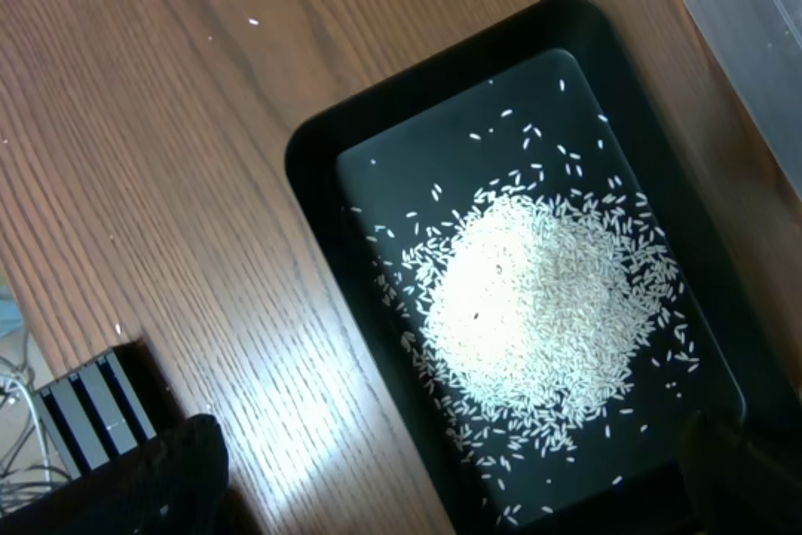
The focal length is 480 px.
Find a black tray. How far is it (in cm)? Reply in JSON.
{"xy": [383, 146], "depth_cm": 28.7}
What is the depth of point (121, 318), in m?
0.301
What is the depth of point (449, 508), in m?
0.262
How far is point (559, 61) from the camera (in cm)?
28.1
